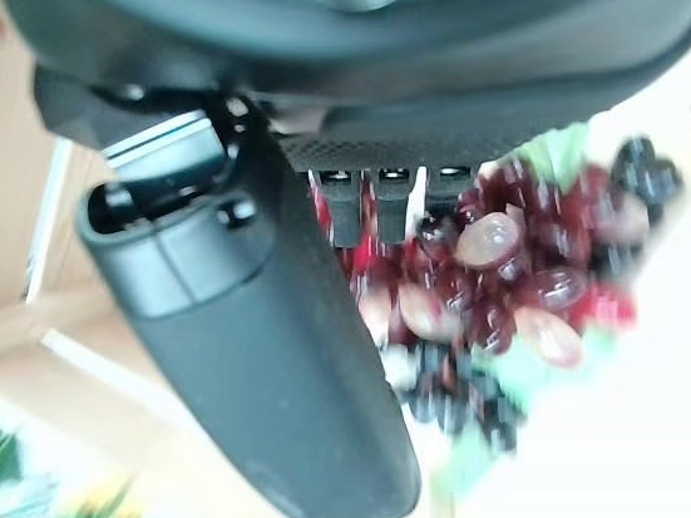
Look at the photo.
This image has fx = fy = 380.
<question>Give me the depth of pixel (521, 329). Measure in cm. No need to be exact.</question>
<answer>18 centimeters</answer>
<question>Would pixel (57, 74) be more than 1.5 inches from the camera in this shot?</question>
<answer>yes</answer>
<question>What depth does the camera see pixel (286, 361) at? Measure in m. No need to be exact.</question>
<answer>0.06 meters</answer>
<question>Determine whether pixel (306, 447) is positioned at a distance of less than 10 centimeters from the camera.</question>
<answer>yes</answer>
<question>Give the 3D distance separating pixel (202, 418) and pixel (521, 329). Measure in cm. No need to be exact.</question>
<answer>16 centimeters</answer>
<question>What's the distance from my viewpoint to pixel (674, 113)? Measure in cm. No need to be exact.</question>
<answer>19 centimeters</answer>
